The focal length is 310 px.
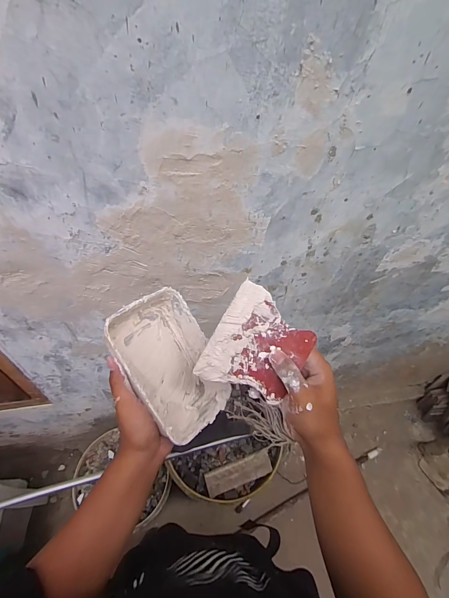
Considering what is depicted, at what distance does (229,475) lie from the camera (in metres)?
0.740

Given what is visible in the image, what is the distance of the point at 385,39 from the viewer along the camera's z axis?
14.51 inches

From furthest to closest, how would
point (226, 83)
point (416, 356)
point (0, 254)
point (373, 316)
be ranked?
point (416, 356) → point (373, 316) → point (0, 254) → point (226, 83)

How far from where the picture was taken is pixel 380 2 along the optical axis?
34.1 centimetres

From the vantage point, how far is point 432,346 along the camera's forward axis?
1.193 metres

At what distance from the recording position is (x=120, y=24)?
1.042 ft

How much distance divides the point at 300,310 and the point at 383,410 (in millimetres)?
1206

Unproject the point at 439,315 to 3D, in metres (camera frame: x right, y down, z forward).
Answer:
(0.700, 0.054, 1.000)

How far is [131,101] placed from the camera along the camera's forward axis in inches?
14.68

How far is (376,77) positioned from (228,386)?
451mm

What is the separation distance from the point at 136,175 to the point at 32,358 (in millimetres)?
583

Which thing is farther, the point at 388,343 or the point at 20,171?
the point at 388,343

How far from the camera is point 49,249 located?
0.522m

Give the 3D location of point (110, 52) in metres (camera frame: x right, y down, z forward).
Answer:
(-0.124, -0.269, 0.333)

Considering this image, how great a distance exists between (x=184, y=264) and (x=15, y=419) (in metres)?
0.938

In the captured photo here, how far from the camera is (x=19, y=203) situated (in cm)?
44.9

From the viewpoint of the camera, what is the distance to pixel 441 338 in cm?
114.3

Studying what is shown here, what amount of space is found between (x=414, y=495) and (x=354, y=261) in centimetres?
139.4

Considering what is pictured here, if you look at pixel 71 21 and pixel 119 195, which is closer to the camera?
pixel 71 21

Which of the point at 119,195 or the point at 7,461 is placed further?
the point at 7,461

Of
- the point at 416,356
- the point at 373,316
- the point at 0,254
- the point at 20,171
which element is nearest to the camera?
the point at 20,171

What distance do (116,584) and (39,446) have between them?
2.537 feet

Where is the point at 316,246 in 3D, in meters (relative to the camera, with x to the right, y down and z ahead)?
(0.188, -0.108, 0.625)
